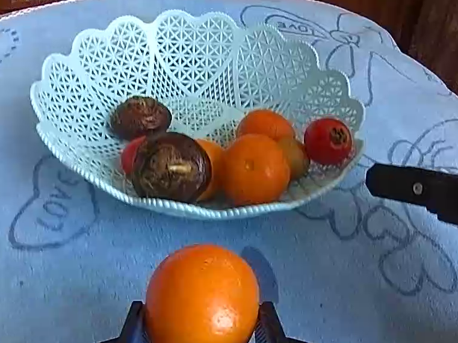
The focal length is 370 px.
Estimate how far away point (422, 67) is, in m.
0.42
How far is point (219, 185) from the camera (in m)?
0.20
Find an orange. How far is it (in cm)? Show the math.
Position in the image: (201, 294)
Opposite edges: (145, 308), (257, 308)
Size in the image = 257 - 145 = 112 px
Actual size: about 3.4 cm
Distance = focal length * actual size / size in the image = 370 * 3.4 / 112 = 11.2 cm
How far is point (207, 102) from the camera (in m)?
0.29
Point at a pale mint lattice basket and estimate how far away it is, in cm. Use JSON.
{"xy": [211, 68], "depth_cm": 30.0}
